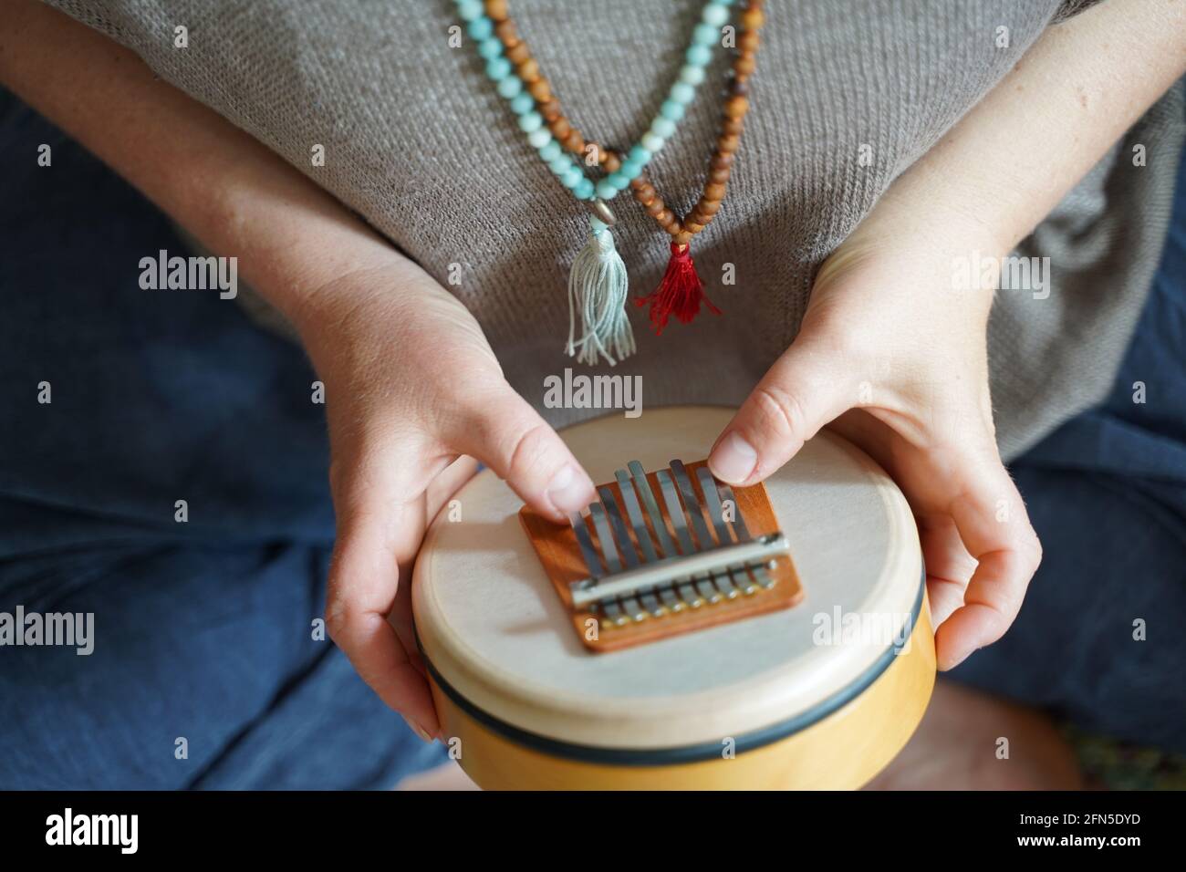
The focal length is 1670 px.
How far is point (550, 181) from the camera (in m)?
0.600
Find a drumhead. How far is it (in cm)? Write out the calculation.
Position in the image: (694, 670)
Opposite edges: (420, 635), (921, 575)
Span in pixels = sqrt((921 - 420)**2 + (635 - 575)**2) = 505 px
True span ~ 17.4 cm
Distance = focal length * true span / span in pixels = 1670 * 17.4 / 505 = 57.5 cm
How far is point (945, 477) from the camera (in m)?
0.624
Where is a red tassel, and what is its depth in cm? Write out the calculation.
Position in the image: (677, 291)
Opposite edges: (657, 335), (691, 247)
Span in pixels = sqrt((691 - 657)**2 + (335 - 247)**2) = 94 px
True span ~ 3.6 cm
Distance = focal length * true span / span in pixels = 1670 * 3.6 / 94 = 64.0 cm
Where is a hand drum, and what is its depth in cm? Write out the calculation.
Position in the image: (680, 620)
Opposite edges: (416, 631), (925, 610)
Span in pixels = sqrt((925 - 416)**2 + (631 - 610)**2) = 509 px
True span ~ 17.6 cm
Distance = focal length * true span / span in pixels = 1670 * 17.6 / 509 = 57.7 cm
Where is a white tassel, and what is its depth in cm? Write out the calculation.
Position in the image: (599, 302)
Opposite edges: (596, 364), (597, 218)
Span in pixels = sqrt((597 - 596)**2 + (364 - 218)**2) = 146 px
True span ~ 5.6 cm
Distance = focal length * true span / span in pixels = 1670 * 5.6 / 146 = 64.1 cm
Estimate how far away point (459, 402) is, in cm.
60.0
